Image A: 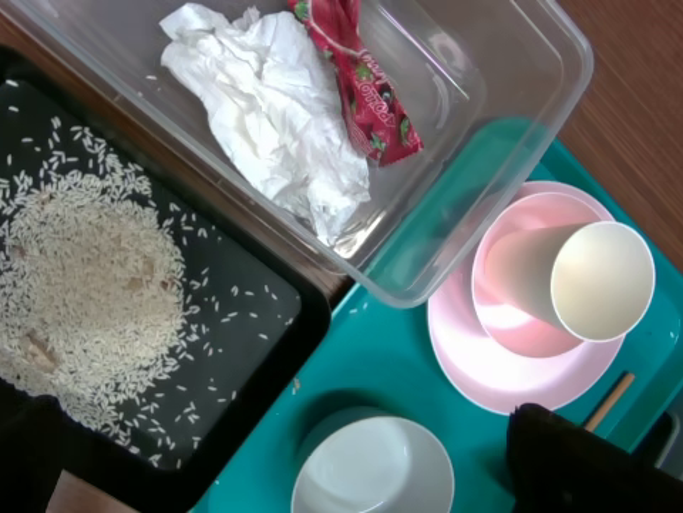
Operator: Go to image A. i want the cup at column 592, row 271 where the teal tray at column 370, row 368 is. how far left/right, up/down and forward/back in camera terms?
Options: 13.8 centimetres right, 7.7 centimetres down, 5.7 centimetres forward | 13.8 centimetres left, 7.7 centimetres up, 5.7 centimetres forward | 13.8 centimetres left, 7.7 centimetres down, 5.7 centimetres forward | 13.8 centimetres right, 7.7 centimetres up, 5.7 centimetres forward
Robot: 13.8 centimetres left, 7.7 centimetres down, 5.7 centimetres forward
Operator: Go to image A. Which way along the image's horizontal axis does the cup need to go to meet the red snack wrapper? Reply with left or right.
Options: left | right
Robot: left
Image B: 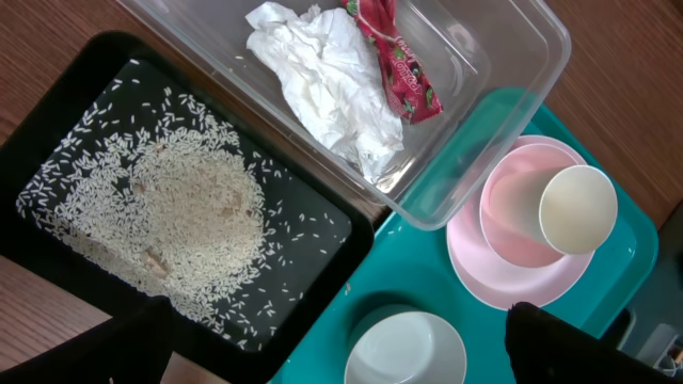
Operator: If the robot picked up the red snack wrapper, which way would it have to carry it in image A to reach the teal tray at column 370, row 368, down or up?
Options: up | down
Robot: down
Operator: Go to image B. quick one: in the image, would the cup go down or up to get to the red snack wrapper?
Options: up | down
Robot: up
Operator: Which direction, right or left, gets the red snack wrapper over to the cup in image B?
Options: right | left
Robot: right
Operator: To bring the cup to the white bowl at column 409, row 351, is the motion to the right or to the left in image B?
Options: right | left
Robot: left
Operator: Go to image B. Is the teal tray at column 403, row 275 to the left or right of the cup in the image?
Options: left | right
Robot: left
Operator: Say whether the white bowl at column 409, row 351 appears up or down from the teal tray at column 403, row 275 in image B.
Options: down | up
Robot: down
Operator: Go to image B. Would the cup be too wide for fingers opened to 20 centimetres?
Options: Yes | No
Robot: No
